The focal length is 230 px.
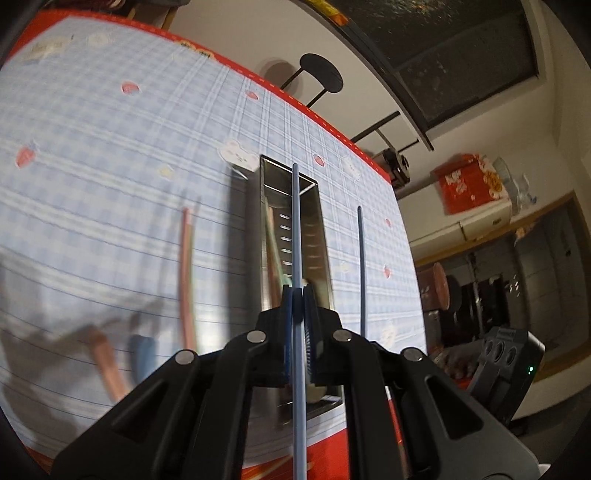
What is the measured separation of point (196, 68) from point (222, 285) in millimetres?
353

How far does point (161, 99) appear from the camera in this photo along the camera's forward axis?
220 millimetres

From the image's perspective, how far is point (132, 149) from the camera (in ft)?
0.588

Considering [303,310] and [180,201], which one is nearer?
[303,310]

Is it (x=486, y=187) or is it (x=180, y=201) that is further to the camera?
(x=486, y=187)

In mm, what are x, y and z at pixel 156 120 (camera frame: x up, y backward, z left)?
(138, -208, 165)

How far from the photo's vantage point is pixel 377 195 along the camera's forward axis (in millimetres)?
585

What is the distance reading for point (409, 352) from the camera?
0.211ft

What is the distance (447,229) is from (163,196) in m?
1.885

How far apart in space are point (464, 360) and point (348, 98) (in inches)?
142.15

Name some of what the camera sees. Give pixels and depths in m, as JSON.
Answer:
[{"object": "light blue chopstick", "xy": [296, 229], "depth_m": 0.158}, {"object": "long steel utensil tray", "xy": [320, 222], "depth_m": 0.286}]

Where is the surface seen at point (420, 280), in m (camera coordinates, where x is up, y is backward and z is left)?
(-0.226, -1.034, -0.645)

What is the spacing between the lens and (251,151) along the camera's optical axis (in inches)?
11.94

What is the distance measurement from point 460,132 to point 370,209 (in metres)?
1.588

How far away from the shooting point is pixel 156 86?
0.708 ft

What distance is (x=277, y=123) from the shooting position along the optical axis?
377 mm

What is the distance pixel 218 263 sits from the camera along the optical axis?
214 mm

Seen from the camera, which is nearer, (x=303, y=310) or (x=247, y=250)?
(x=303, y=310)
